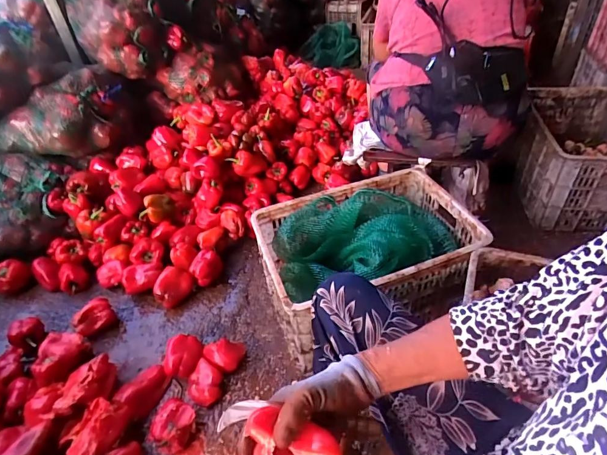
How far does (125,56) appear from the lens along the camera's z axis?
1421 mm

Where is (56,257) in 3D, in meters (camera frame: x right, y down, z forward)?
(-0.789, 0.098, 1.259)

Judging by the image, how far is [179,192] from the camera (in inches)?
54.83

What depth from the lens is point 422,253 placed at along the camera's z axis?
906mm

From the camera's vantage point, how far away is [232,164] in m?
1.377

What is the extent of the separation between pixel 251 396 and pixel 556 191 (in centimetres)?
107.1

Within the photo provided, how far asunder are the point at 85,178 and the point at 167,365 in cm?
78.4

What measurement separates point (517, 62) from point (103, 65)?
1442 mm

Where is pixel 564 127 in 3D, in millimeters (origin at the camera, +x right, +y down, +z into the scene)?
(1026, -391, 1448)

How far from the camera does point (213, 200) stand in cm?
133.8

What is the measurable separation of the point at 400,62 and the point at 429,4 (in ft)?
0.538

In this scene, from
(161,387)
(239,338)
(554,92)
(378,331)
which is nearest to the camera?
(378,331)

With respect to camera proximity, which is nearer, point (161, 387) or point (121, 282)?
point (161, 387)

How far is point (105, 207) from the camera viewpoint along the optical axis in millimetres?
1347

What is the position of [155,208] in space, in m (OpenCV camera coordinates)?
(-0.495, -0.065, 1.300)

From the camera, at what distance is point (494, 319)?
400 millimetres

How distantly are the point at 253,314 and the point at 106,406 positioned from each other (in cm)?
41.5

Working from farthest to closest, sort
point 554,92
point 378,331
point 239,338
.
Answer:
point 554,92, point 239,338, point 378,331

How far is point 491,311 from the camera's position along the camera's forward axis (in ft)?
1.323

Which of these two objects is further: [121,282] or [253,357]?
[121,282]

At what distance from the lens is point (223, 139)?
1.393 m

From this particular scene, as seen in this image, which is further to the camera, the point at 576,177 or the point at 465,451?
the point at 576,177

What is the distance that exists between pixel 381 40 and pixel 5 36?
3.942 feet
